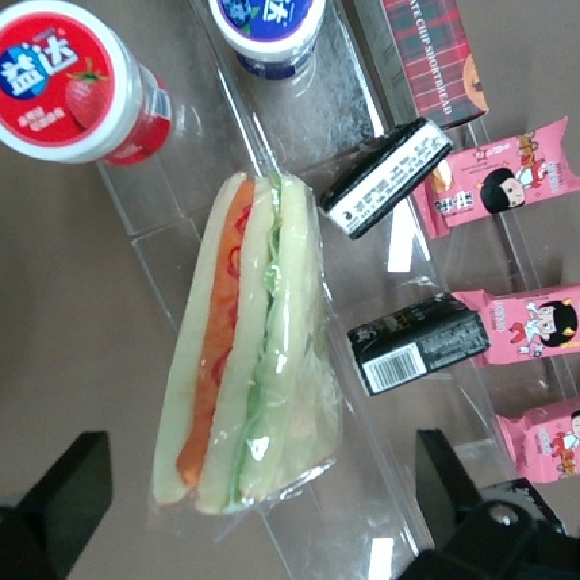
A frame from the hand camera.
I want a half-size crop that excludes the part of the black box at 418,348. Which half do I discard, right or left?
Right

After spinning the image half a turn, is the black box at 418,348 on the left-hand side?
Yes

